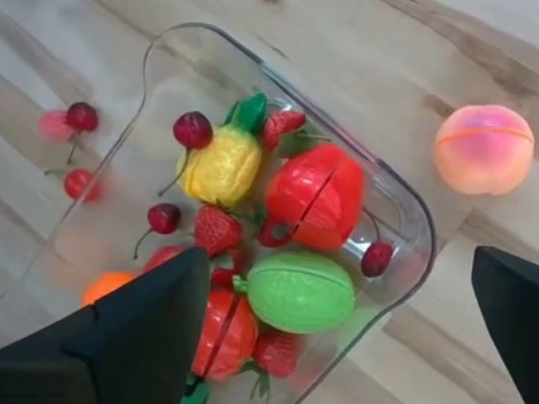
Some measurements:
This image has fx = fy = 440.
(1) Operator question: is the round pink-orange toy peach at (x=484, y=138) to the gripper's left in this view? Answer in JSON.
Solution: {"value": false}
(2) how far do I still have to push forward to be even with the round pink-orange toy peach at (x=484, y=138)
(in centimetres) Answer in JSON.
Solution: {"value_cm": 13.3}
